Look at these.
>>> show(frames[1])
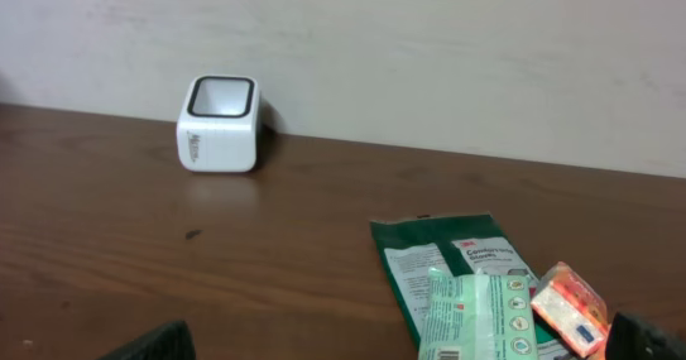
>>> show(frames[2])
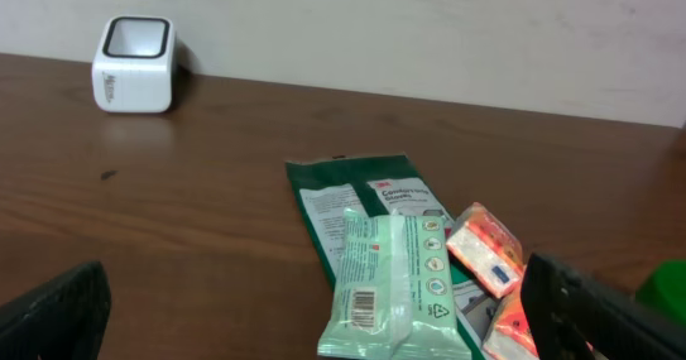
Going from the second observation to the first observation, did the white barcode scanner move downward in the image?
yes
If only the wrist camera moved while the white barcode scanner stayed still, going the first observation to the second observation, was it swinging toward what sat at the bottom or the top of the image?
the bottom
